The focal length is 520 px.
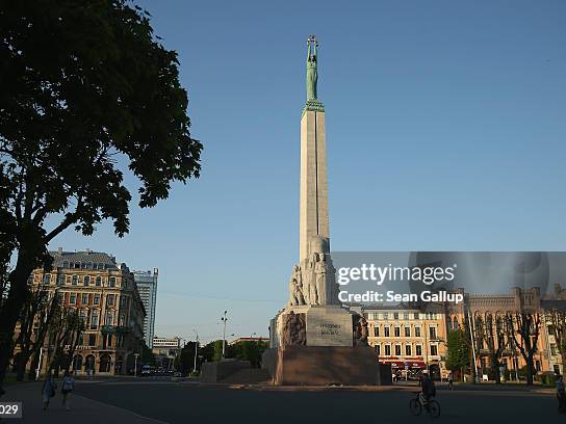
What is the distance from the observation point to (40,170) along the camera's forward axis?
33.3 ft

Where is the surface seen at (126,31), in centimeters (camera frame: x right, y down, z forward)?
(-261, -301, 868)

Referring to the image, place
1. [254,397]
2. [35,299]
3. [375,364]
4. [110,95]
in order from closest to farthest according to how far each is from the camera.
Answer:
[110,95] < [254,397] < [375,364] < [35,299]

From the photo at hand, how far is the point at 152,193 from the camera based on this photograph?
36.8 ft

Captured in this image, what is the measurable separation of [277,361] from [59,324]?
36544mm

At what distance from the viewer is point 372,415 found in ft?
60.3

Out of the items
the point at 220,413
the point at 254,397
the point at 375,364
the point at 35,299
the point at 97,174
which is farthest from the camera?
the point at 35,299

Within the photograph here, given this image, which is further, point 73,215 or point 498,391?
point 498,391

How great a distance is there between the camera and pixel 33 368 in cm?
6102

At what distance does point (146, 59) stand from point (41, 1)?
2649 millimetres

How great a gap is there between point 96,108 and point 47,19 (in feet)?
5.05

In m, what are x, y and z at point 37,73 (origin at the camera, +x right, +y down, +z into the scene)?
(-3.99, -2.26, 8.44)

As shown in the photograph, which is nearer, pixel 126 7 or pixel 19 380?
pixel 126 7

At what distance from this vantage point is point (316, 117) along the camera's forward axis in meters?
41.5

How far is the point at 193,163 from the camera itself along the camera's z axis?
11.3 meters

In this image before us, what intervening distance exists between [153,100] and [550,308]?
240 feet

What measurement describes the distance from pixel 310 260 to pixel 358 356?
7.31m

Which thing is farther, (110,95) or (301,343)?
(301,343)

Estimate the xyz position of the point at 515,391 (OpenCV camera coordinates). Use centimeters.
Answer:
(1735, 1340, 3962)

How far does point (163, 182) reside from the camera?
1123 cm

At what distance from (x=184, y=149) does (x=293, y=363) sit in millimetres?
24583

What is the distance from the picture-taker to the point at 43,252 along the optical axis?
1037 centimetres

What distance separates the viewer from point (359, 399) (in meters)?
24.8
